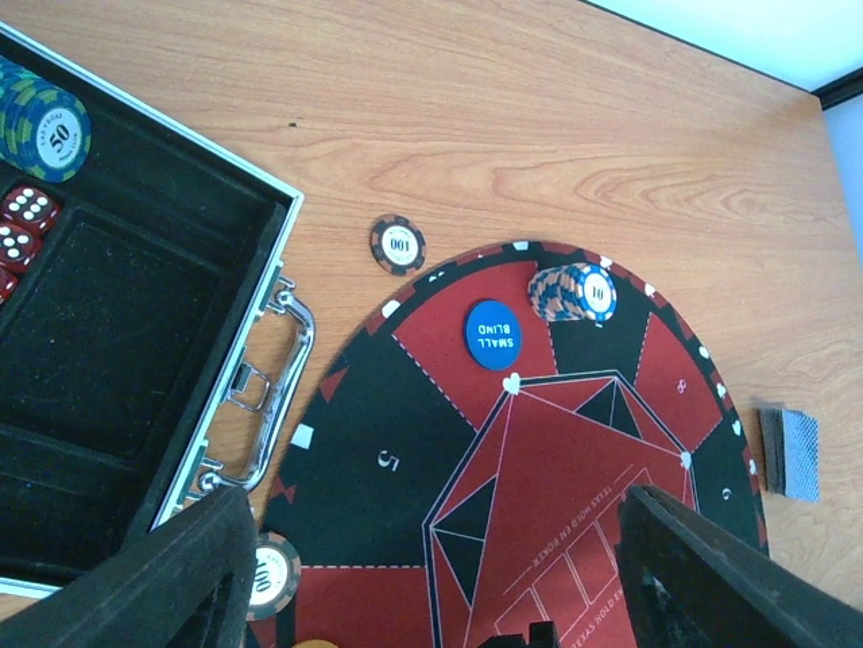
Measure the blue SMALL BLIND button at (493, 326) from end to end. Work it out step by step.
Physical size ≈ 4.8 cm
Opposite edges: (493, 301), (493, 370)
Apparent size = 370 - 301 = 69 px
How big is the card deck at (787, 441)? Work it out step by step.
Physical size ≈ 8.5 cm
Opposite edges: (787, 409), (787, 497)
Apparent size = 497 - 409 = 88 px
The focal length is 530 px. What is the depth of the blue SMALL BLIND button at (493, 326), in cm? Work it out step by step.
Distance from the camera = focal length × physical size / apparent size = 530 × 4.8 / 69 = 36.9 cm
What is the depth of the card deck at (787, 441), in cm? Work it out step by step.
Distance from the camera = focal length × physical size / apparent size = 530 × 8.5 / 88 = 51.2 cm
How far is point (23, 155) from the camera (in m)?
0.22
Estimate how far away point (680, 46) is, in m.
0.59
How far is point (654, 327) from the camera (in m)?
0.47
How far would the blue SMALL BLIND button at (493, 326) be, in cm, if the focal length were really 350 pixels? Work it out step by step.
Distance from the camera = focal length × physical size / apparent size = 350 × 4.8 / 69 = 24.3 cm
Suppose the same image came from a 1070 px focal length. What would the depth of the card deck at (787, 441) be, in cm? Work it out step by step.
Distance from the camera = focal length × physical size / apparent size = 1070 × 8.5 / 88 = 103.4 cm
